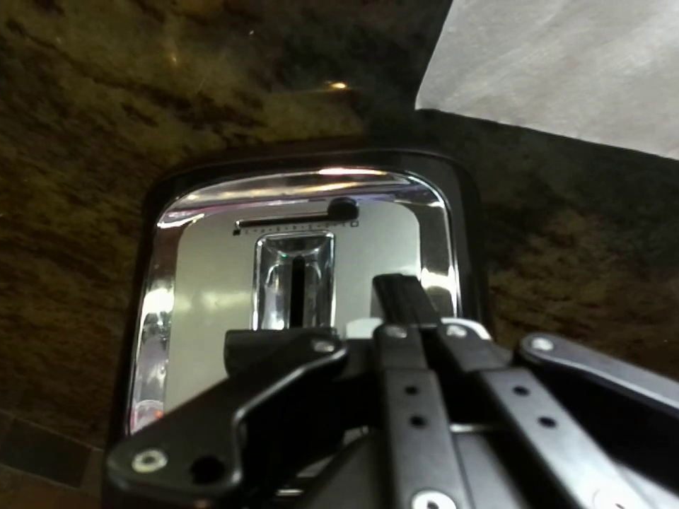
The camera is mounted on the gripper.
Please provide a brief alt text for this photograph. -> A black robotic gripper is positioned over a shiny silver and black appliance on a dark, mottled surface.
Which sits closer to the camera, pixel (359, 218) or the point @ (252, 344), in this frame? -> the point @ (252, 344)
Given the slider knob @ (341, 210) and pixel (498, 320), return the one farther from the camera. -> pixel (498, 320)
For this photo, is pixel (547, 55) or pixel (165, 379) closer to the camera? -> pixel (165, 379)
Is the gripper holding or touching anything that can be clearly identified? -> Nothing clearly identifiable
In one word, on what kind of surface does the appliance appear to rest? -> Countertop
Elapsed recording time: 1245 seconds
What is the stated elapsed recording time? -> The stated elapsed recording time is 1245 seconds.
